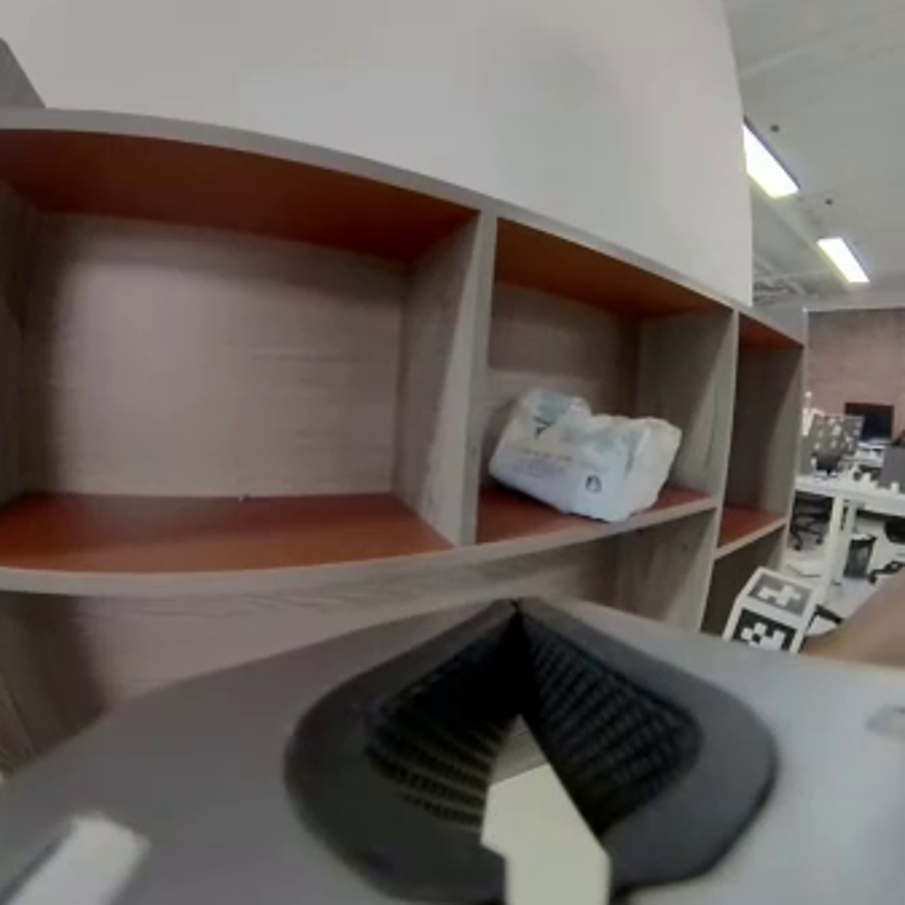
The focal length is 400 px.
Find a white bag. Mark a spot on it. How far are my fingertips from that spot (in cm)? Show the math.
Where the fingertips would meet: at (532, 598), depth ≈ 11.0 cm
White bag: at (589, 463), depth ≈ 31.2 cm
Forward = object depth - fingertip depth = 31.2 - 11.0 = 20.2 cm
Right of the fingertips ≈ 5.8 cm
Down from the fingertips ≈ -1.3 cm
Distance = sqrt(forward^2 + right^2 + down^2) = sqrt(20.2^2 + 5.8^2 + (-1.3)^2) = 21.1 cm
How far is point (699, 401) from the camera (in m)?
0.428
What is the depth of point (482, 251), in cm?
22.6
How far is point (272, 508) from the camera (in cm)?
25.6
